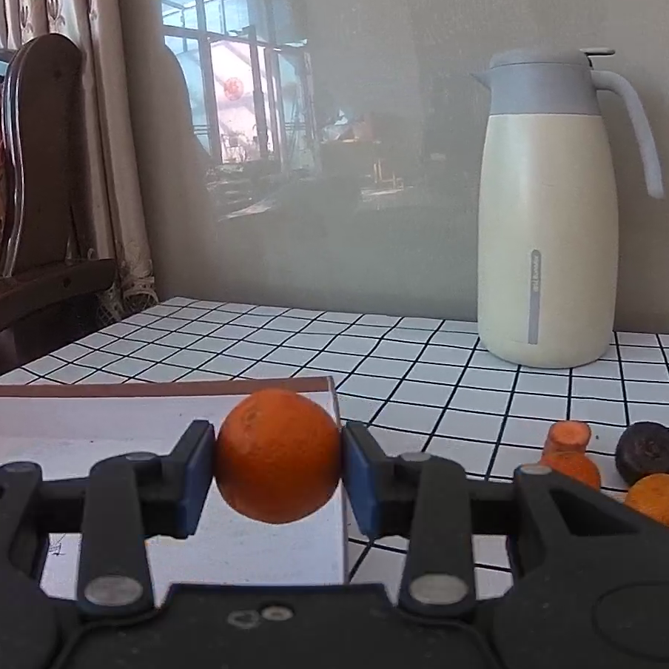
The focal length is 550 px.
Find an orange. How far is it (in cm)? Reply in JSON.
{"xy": [277, 456], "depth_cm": 12.0}
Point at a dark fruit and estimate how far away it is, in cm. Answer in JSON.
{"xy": [647, 449], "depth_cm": 25.8}
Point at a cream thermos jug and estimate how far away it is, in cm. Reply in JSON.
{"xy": [548, 182], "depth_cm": 39.4}
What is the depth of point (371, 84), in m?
0.582
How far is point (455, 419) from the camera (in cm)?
37.9
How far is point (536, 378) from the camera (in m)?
0.421
